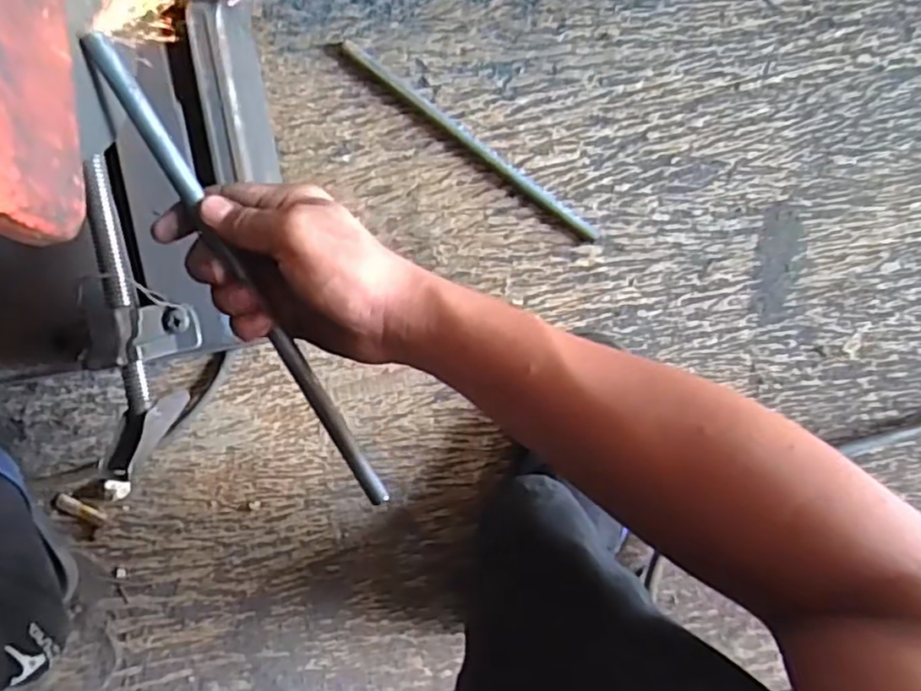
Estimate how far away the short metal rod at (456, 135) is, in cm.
52.9
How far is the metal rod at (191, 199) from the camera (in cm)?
33.5
